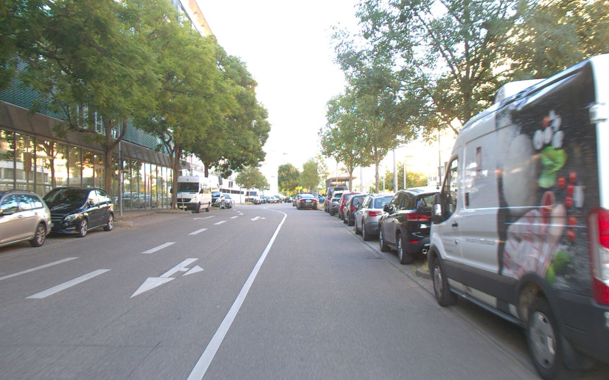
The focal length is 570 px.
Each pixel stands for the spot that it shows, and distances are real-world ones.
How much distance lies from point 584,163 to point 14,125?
922 inches

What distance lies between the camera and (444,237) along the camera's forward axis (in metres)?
7.76

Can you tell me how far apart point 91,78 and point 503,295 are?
38.6ft

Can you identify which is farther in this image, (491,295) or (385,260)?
(385,260)

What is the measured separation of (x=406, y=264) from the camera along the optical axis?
1224 centimetres

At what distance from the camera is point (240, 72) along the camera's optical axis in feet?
119

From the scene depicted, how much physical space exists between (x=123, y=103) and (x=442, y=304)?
11563mm

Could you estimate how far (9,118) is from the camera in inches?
851

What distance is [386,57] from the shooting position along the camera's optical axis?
11.2 meters

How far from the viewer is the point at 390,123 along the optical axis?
34.7 ft

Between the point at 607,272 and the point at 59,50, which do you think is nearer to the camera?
the point at 607,272

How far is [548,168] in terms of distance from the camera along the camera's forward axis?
4.56 meters

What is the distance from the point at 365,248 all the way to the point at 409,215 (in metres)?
4.16

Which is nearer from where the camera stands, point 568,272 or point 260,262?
point 568,272

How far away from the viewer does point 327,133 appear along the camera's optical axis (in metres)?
35.3

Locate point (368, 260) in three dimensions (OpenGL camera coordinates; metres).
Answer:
(1.50, -1.58, -13.24)

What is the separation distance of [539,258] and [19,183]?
23.8m

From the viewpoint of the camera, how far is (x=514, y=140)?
17.2 feet

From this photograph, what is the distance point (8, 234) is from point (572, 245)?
526 inches

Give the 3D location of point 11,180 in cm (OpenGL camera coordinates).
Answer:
(-1214, 40, -2340)

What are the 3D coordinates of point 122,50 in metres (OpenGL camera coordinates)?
(-4.20, 3.08, -13.06)

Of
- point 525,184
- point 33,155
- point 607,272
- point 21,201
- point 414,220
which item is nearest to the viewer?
point 607,272

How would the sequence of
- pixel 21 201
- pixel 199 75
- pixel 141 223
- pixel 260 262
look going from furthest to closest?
pixel 141 223, pixel 199 75, pixel 21 201, pixel 260 262
